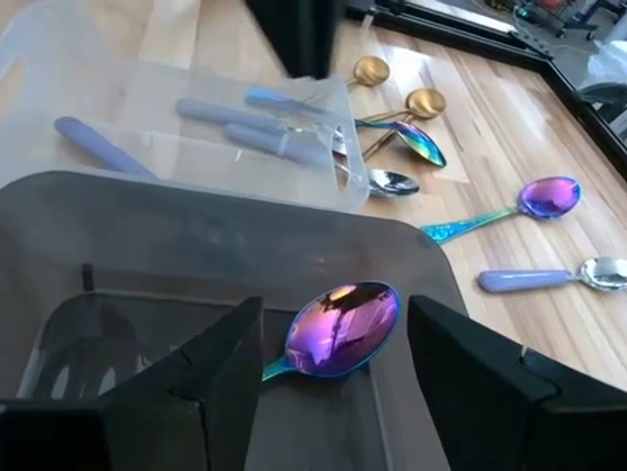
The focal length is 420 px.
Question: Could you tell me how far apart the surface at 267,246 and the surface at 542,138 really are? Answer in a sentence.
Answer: The estimated distance from the surface at 542,138 to the surface at 267,246 is 460mm.

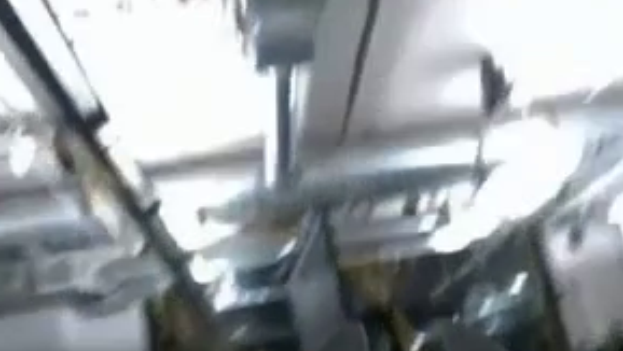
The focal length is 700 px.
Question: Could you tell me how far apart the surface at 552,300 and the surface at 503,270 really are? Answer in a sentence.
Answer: The estimated distance from the surface at 503,270 to the surface at 552,300 is 433mm.

